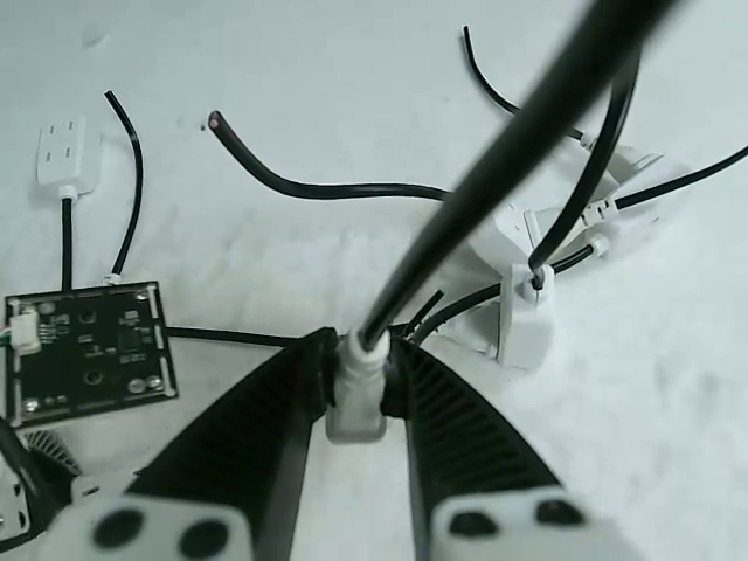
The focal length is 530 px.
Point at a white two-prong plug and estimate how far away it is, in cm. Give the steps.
Location: (353, 403)
Edge pixels: (333, 386), (383, 388)
Span in pixels = sqrt((383 - 333)**2 + (388 - 386)**2) = 50 px
Physical span ~ 1.2 cm
Distance from the camera = focal length * physical span / span in pixels = 530 * 1.2 / 50 = 12.7 cm
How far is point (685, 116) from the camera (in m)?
0.30
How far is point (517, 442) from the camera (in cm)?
9.6
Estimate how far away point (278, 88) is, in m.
0.36
